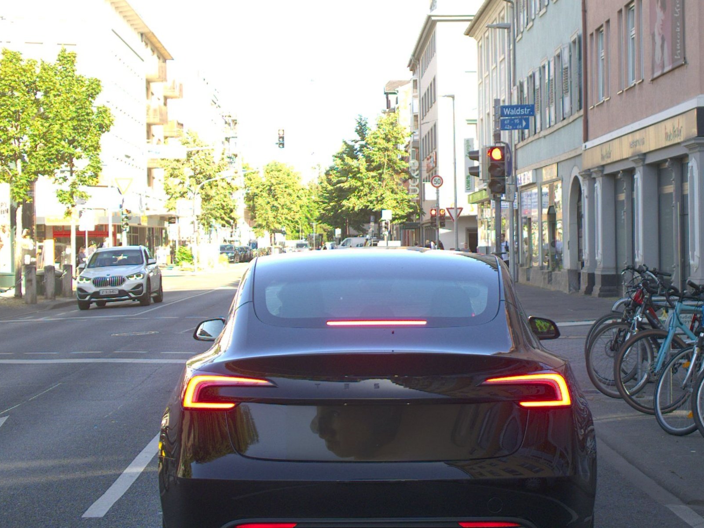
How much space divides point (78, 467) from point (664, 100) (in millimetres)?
23467

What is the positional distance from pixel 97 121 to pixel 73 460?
4248 centimetres

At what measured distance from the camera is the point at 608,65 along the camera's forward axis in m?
38.6

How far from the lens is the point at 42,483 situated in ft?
31.2

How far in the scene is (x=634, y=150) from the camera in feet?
113

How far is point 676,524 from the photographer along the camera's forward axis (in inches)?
313

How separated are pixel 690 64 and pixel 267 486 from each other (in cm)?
2434

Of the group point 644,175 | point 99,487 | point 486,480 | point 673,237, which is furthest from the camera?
point 644,175

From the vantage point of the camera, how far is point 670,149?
30.9 m

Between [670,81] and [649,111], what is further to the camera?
[649,111]

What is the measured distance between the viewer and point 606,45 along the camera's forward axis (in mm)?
38723

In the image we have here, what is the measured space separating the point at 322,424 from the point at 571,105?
40.0 metres

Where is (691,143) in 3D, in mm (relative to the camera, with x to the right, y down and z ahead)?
(6564, -2310, 29055)

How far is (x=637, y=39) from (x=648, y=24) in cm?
62

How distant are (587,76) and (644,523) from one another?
34861 mm

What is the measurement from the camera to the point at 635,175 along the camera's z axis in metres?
35.0

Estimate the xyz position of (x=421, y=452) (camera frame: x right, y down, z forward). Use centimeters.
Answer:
(26, 71, 569)

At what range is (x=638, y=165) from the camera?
34.3 metres

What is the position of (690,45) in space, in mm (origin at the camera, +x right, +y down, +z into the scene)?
(6452, -4138, 28628)

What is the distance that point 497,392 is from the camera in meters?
5.67

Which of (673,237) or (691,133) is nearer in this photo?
(691,133)

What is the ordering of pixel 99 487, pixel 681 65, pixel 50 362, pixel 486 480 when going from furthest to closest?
pixel 681 65 > pixel 50 362 > pixel 99 487 > pixel 486 480
